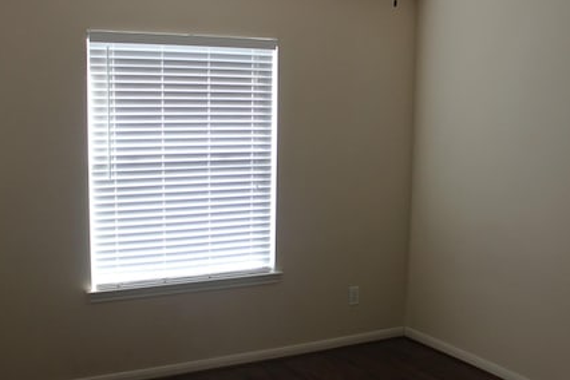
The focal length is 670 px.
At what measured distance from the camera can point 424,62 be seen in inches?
181

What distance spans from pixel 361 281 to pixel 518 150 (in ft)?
4.61

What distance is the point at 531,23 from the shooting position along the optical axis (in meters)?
3.81

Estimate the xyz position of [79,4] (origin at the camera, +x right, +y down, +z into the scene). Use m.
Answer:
(-1.11, -1.00, 3.60)

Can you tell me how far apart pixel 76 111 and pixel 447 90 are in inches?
92.7

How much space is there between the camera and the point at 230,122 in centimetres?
410

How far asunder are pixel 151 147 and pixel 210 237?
2.22ft

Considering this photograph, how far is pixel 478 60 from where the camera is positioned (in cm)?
418

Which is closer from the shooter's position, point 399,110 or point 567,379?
point 567,379

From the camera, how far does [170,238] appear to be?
158 inches

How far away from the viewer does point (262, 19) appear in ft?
13.4

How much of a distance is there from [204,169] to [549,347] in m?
2.25

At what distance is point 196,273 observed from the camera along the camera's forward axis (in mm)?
4118

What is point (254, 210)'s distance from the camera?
4252 mm

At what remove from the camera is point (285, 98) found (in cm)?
422

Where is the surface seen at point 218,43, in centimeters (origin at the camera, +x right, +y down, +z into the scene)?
(-39, -86, 396)

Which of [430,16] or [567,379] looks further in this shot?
[430,16]

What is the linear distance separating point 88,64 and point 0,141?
0.63 meters

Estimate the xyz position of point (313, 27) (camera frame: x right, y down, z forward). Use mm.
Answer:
(180, -1025, 4255)

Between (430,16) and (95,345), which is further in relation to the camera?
(430,16)

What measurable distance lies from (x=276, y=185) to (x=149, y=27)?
4.07 feet
